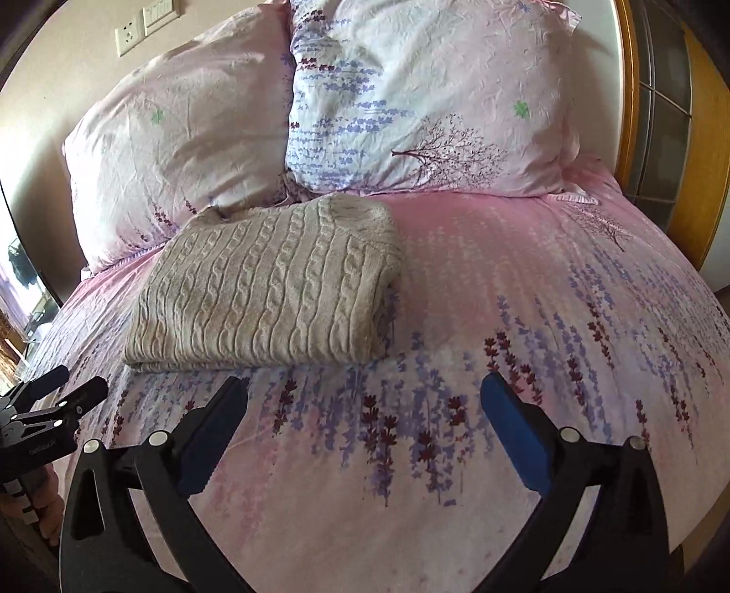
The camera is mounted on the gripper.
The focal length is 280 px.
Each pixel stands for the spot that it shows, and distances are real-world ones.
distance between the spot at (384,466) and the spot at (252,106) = 0.40 meters
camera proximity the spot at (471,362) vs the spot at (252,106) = the spot at (471,362)
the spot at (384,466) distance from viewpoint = 0.13 meters
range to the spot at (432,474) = 0.12 meters
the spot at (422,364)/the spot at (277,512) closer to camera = the spot at (277,512)
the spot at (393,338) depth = 0.19 meters
